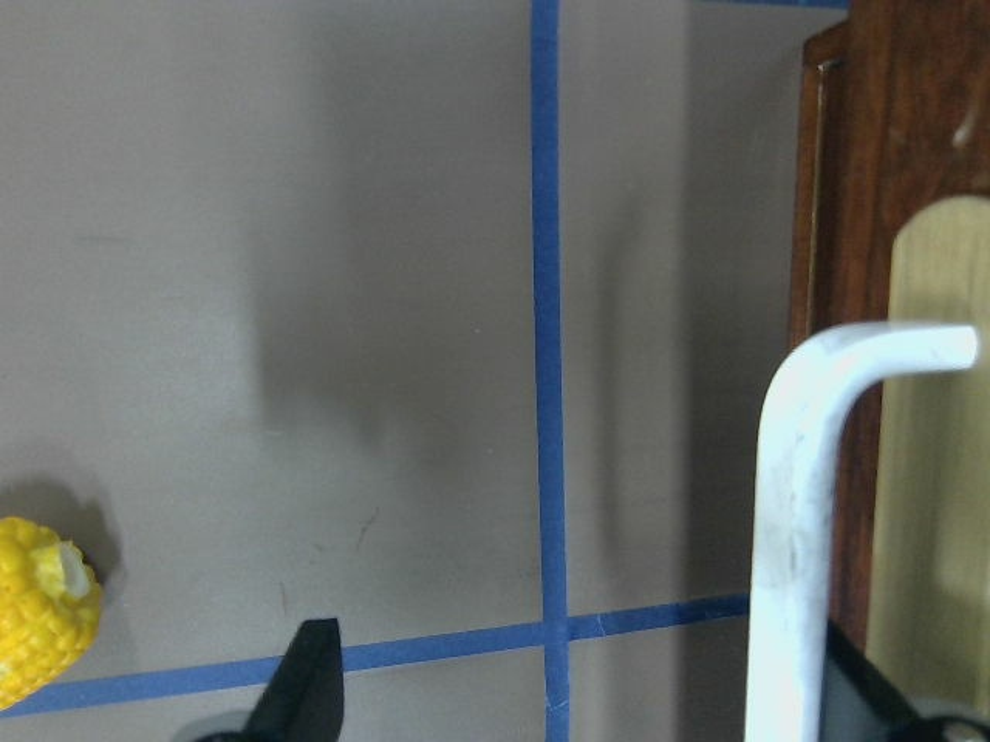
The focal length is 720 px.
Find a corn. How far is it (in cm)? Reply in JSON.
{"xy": [50, 591], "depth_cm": 20.6}
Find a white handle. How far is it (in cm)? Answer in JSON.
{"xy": [823, 377], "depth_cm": 14.0}
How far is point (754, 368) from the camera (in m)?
0.283
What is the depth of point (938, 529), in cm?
16.0
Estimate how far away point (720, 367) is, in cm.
27.9
